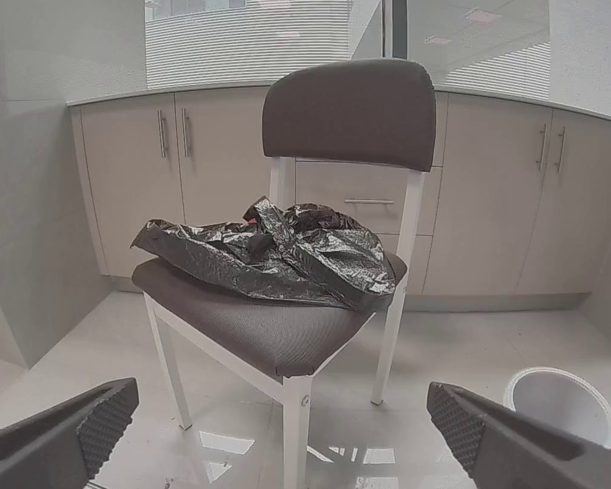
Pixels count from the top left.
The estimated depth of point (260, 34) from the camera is 47.6in.
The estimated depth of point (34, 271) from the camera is 30.4in.
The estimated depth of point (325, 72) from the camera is 23.2in.
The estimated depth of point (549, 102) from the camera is 31.4in.
